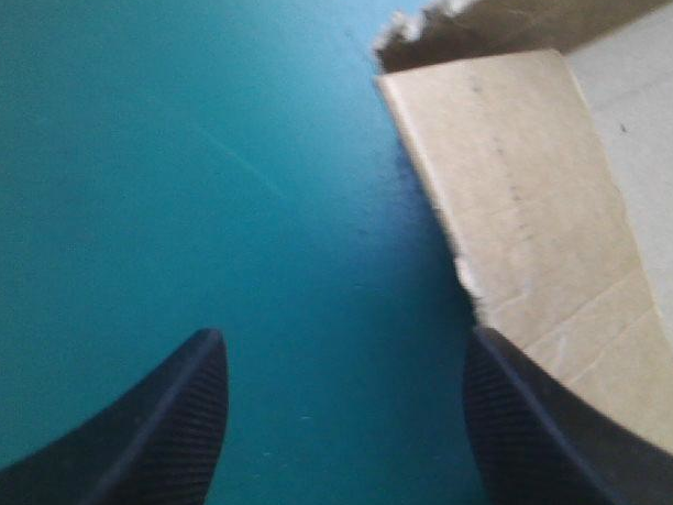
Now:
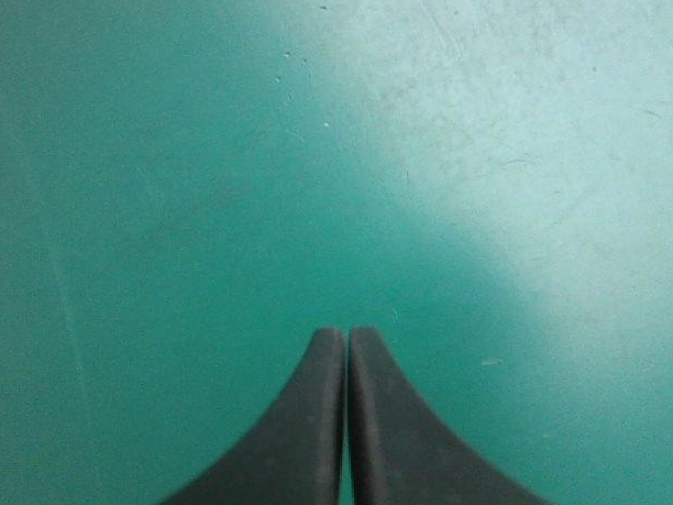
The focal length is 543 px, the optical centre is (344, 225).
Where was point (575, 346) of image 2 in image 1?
out of view
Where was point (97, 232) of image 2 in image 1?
out of view
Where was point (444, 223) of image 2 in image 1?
out of view
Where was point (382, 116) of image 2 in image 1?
out of view
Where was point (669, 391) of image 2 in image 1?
out of view
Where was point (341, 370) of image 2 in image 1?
on the gripper
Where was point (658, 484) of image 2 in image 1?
out of view
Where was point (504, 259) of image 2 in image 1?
out of view
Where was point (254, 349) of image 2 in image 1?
out of view
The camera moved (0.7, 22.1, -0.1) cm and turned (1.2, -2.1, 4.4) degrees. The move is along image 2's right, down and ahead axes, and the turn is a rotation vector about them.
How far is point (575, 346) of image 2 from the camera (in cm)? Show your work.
In image 1: out of view, so can't triangulate
Depth by eye ≈ 24.8 cm
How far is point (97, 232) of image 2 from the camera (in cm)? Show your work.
In image 1: out of view, so can't triangulate
Depth by eye ≈ 30.2 cm
